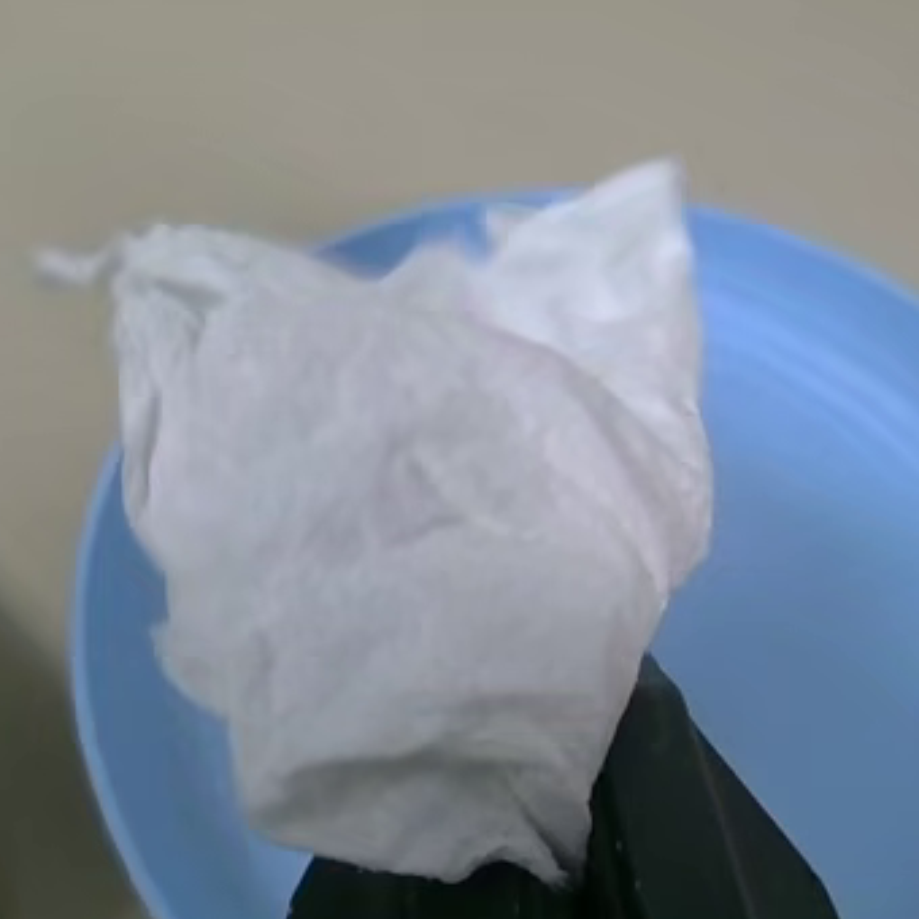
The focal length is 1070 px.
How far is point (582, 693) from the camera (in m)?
0.07
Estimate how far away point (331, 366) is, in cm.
7.3
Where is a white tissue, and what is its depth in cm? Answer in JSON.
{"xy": [417, 490], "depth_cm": 6.8}
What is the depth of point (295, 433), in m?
0.07
